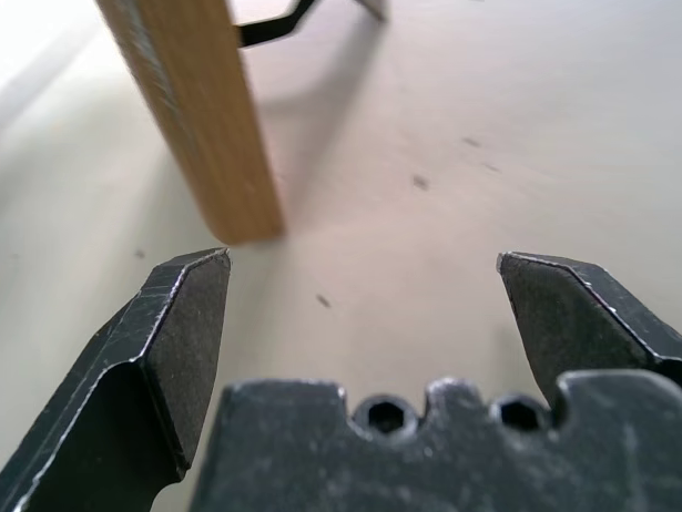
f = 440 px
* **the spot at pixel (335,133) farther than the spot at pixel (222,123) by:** 4.9 centimeters
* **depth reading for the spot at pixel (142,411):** 6.1 centimeters
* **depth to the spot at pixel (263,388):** 5.5 centimeters
